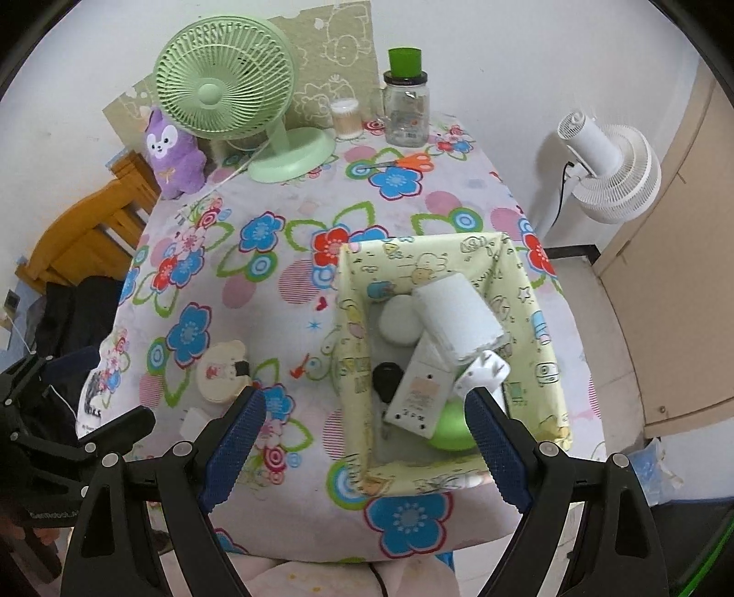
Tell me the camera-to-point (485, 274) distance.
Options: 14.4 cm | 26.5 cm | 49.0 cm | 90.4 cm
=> 26.5 cm
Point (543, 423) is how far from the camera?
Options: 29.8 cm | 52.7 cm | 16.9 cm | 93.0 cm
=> 16.9 cm
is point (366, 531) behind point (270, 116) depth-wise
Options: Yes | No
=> No
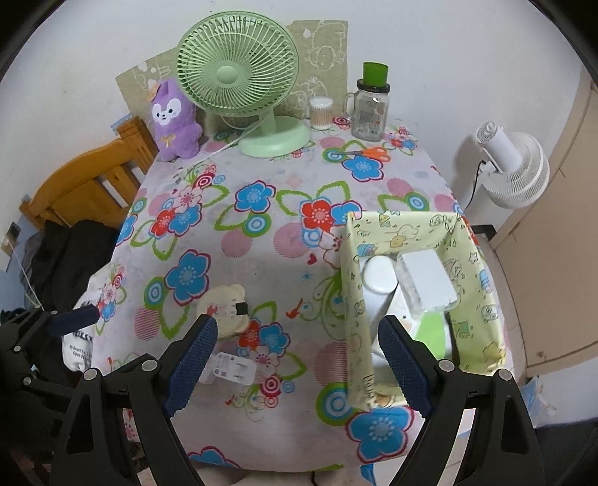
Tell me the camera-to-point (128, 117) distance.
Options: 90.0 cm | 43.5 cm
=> 43.5 cm
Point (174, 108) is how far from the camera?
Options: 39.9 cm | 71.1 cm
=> 39.9 cm
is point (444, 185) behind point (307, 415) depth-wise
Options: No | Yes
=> Yes
